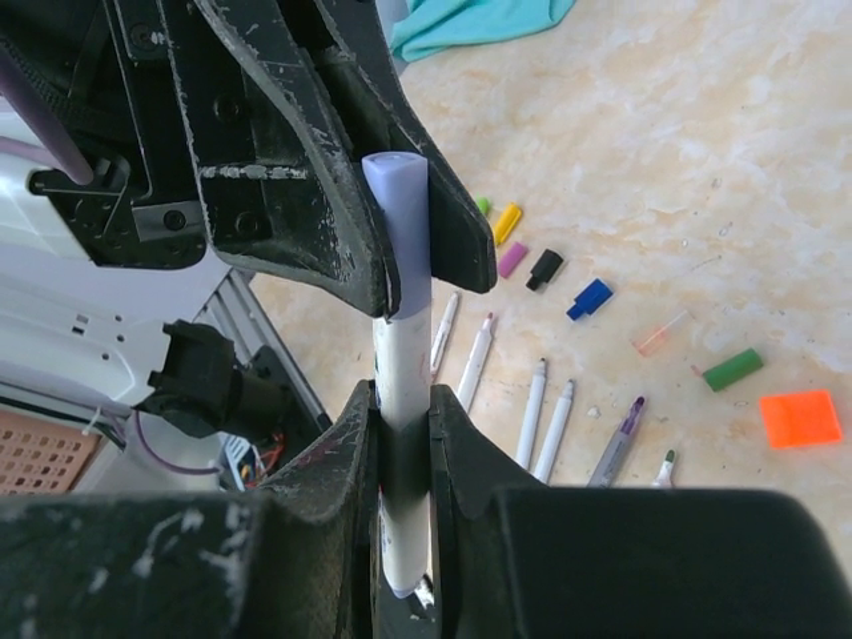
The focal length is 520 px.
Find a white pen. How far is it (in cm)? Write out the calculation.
Position in the image: (401, 352)
Edges: (375, 376), (430, 374)
Apparent size = √((430 − 375)² + (376 − 374)²) = 55 px
True size ≈ 1.2 cm
Depth = focal length × true size ÷ apparent size = 520 × 1.2 ÷ 55 = 11.3 cm
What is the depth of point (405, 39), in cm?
68.6
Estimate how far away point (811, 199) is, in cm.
31.1
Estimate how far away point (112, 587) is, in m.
0.03
